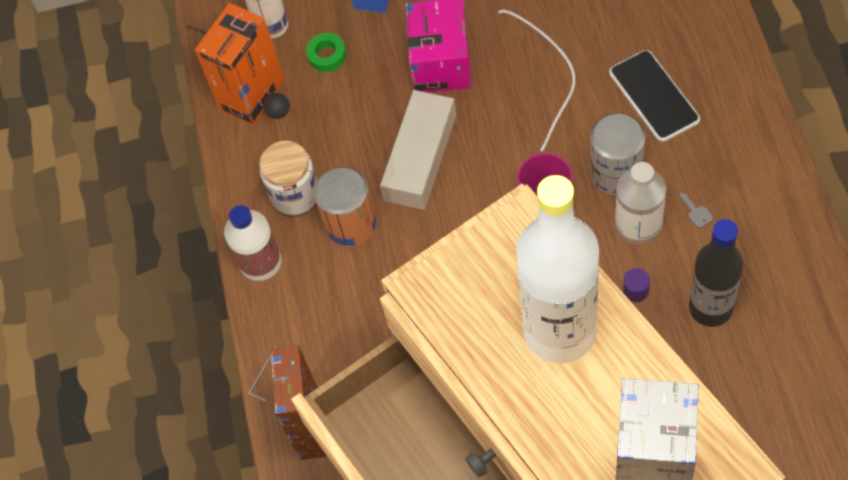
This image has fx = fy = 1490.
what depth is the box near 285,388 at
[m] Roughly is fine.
1.8m
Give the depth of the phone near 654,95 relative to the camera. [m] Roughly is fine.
2.2m
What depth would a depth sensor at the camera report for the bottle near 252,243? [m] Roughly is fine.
2.0m
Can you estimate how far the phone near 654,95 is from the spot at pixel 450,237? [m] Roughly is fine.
0.7m
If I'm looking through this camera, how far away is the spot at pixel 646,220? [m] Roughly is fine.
2.0m
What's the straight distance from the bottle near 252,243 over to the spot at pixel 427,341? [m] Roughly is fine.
0.5m
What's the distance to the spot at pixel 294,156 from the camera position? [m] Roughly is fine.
2.1m
